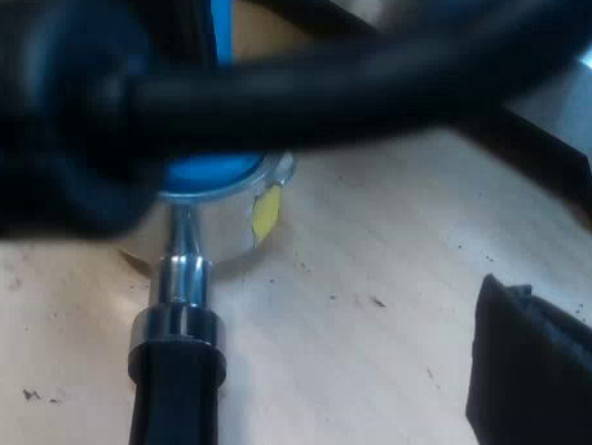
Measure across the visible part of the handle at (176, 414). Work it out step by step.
True span ≈ 2.0 cm
Edge pixels: (134, 412), (216, 416)
Span in the image = √((216 − 134)² + (416 − 412)²) = 82 px
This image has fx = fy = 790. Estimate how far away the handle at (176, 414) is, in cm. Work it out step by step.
Distance = focal length × true span / span in the image = 790 × 2.0 / 82 = 19.3 cm
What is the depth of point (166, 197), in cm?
21.1
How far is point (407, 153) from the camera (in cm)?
28.1
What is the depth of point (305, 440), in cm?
21.3
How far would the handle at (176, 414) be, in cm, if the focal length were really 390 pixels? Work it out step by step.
Distance = focal length × true span / span in the image = 390 × 2.0 / 82 = 9.5 cm
